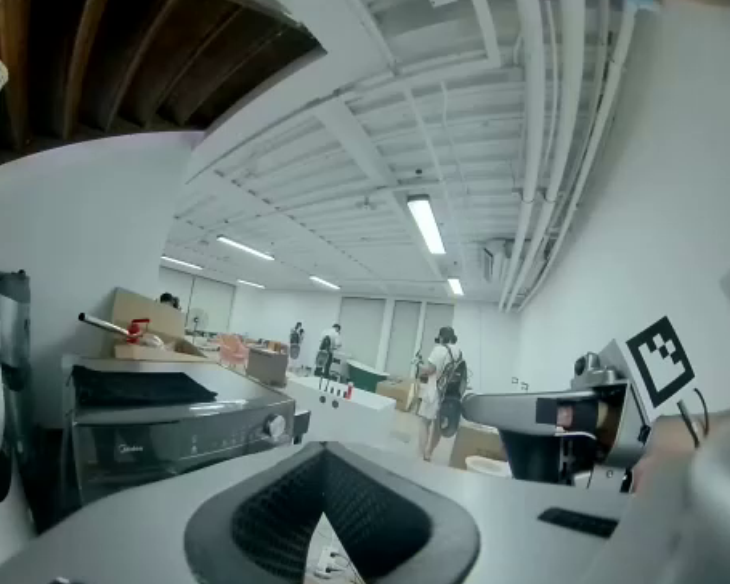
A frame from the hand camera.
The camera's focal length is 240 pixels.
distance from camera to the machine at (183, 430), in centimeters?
It's about 35.7 centimeters away.
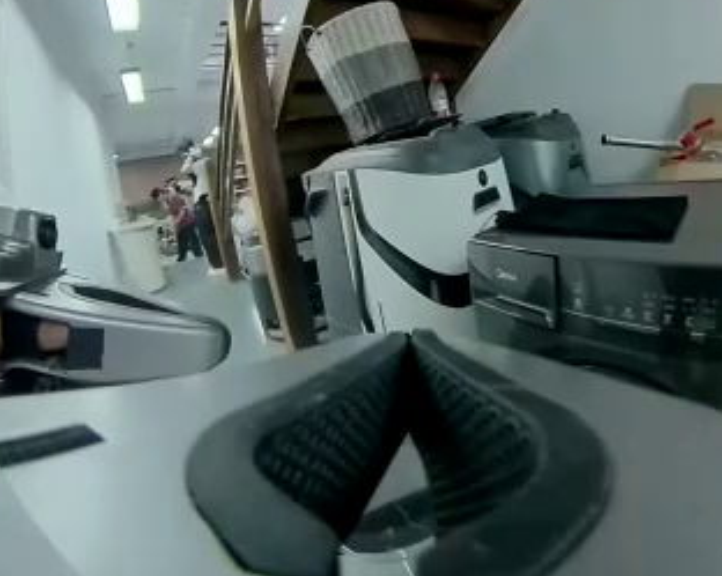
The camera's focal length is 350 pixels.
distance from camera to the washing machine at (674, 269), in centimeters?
It's about 34.7 centimeters away.
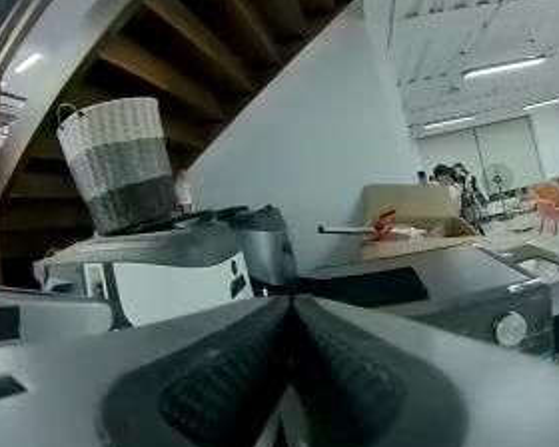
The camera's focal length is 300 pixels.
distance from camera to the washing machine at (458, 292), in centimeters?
It's about 59.7 centimeters away.
